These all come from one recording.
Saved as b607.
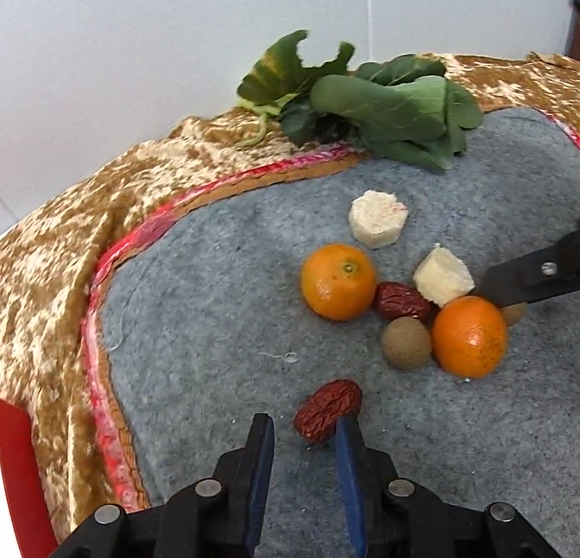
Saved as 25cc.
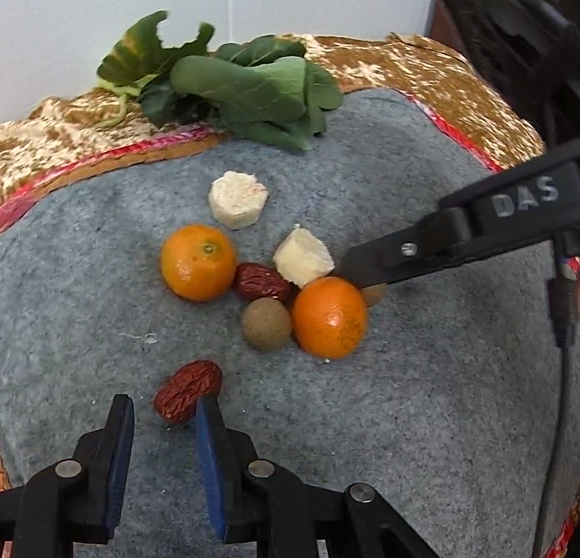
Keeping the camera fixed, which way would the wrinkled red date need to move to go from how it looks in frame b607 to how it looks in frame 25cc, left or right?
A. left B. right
A
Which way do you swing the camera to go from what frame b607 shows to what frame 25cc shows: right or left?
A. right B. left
A
